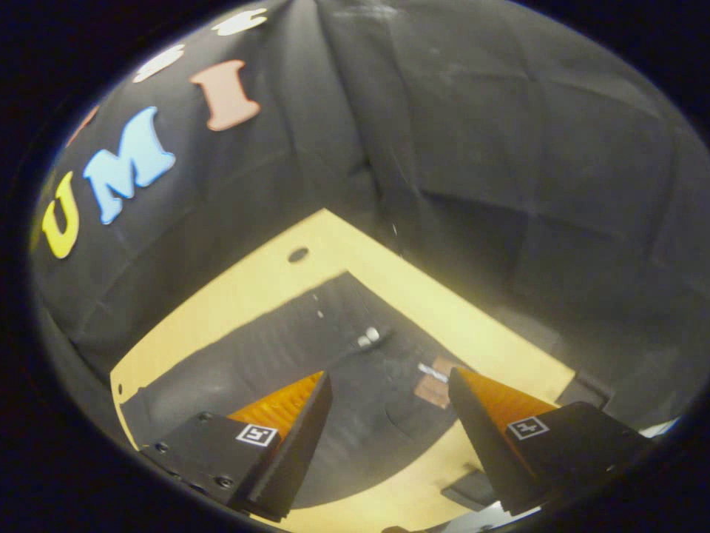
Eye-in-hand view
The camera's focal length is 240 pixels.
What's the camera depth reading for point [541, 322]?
around 61.6 cm
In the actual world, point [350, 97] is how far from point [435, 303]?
around 71.0 cm
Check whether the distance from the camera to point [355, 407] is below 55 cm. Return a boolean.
true
